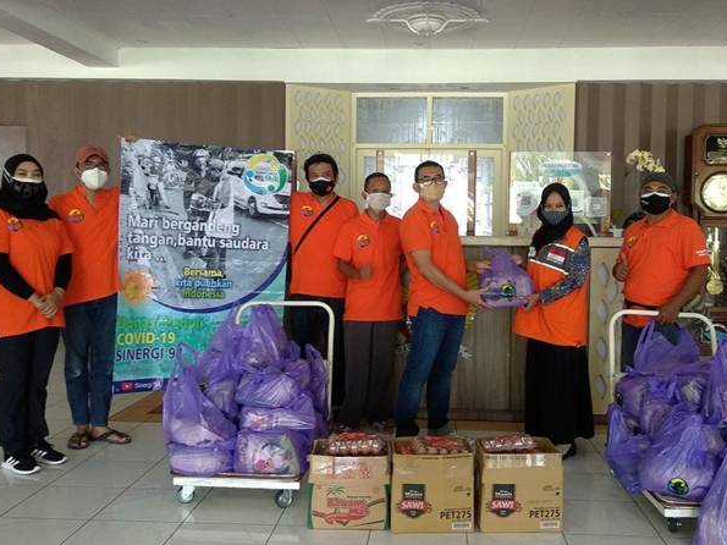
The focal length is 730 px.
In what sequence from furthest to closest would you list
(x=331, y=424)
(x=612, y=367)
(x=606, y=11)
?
(x=606, y=11), (x=331, y=424), (x=612, y=367)

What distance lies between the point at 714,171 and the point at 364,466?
5711mm

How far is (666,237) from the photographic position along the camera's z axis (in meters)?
3.40

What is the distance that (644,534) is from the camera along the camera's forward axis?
2735 millimetres

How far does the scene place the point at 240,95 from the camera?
26.0 ft

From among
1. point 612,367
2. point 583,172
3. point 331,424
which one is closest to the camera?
point 612,367

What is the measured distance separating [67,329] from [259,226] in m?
1.09

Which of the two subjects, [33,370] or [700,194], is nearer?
[33,370]

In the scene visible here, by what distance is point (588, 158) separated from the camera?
24.6 ft

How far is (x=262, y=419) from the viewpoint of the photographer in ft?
9.90

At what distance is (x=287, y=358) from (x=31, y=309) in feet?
3.85

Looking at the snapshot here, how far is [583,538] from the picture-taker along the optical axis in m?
2.71

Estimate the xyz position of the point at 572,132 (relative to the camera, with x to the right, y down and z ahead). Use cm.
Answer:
(218, -146, 752)

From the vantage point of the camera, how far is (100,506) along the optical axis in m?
3.05

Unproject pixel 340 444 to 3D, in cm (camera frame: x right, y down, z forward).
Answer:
(-9, 68, 288)

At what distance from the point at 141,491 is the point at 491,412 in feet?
6.78

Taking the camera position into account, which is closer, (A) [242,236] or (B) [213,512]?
(B) [213,512]

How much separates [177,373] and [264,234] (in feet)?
3.59

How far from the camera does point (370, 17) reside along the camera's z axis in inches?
256

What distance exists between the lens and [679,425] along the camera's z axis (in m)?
2.68

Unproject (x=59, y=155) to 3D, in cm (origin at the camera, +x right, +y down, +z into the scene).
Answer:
(-335, -129, 816)

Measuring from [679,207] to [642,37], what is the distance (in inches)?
69.6

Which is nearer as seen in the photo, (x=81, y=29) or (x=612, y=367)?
(x=612, y=367)
